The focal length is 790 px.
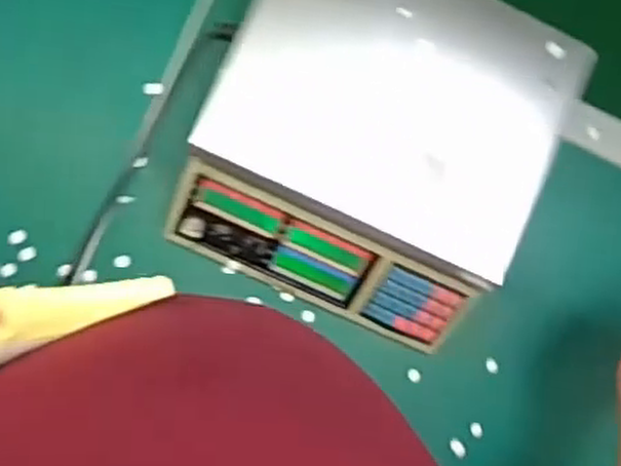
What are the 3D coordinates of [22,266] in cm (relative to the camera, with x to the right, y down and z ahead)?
(-24.7, 2.9, 68.6)

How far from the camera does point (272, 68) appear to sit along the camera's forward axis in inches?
24.99

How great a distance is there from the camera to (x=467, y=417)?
0.73m

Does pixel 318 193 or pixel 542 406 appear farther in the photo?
pixel 542 406

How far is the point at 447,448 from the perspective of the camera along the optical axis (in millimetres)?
731

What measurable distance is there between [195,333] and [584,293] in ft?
1.56

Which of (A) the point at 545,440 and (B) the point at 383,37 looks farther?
(A) the point at 545,440

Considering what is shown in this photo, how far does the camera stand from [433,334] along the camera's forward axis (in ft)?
2.31

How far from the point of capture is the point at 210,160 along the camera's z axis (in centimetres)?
63.9

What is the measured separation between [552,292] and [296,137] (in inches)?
12.94

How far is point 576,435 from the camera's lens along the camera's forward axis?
0.76m

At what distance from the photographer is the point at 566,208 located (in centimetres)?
79.1

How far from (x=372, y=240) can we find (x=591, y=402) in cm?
29.9

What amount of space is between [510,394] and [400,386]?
0.11m

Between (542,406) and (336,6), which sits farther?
(542,406)

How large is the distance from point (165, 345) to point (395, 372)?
33.4cm

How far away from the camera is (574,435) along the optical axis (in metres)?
0.76

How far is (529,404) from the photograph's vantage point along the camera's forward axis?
2.505 feet

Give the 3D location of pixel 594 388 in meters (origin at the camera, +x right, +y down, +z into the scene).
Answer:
(0.283, 0.154, 0.768)

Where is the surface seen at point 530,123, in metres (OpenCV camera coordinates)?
(0.186, -0.092, 0.660)

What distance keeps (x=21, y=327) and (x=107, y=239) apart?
0.28 metres
